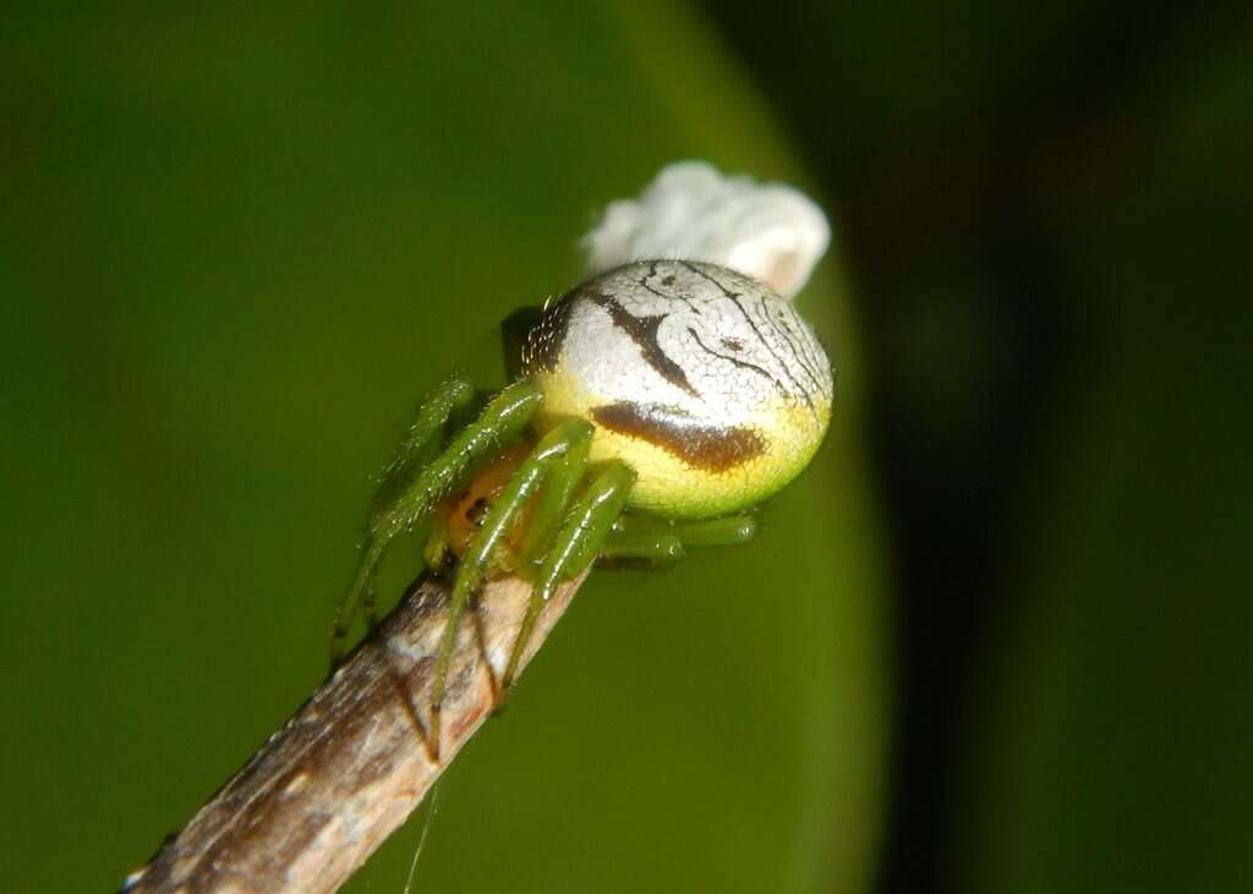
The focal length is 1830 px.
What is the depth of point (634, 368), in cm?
3.6
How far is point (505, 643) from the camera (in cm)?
3.5
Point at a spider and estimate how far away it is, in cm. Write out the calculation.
Location: (607, 439)
Edges: (335, 620), (805, 327)
Apparent span = sqrt((805 - 335)^2 + (620 - 327)^2) = 554 px
True span ≈ 1.1 cm
Depth = focal length * true span / apparent span = 1830 * 1.1 / 554 = 3.6 cm
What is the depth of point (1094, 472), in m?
0.05
